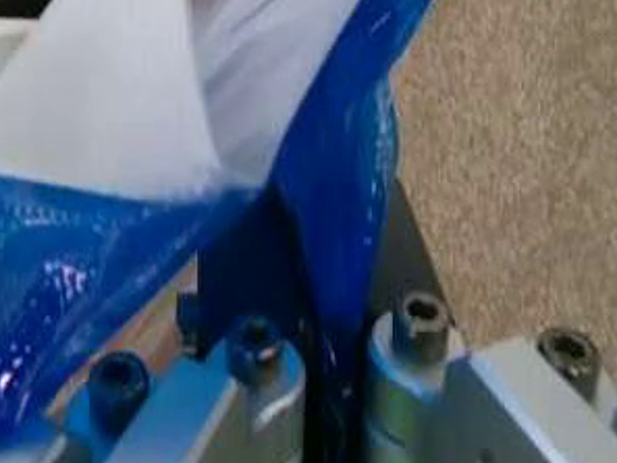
Along the camera's viewing axis, point column 480, row 135 is 35 cm out.
Seen from the camera, point column 370, row 322 lies at a depth of 11 cm.
The estimated distance from point column 466, row 169 to point column 539, row 167 is 3 cm.
Of point column 555, row 212 and point column 435, row 374, the one in front from the camera's view is point column 435, row 374.
Point column 466, row 169 lies at roughly 35 cm from the camera.
The nearer to the camera, of point column 539, row 167 and point column 347, row 443, is point column 347, row 443.
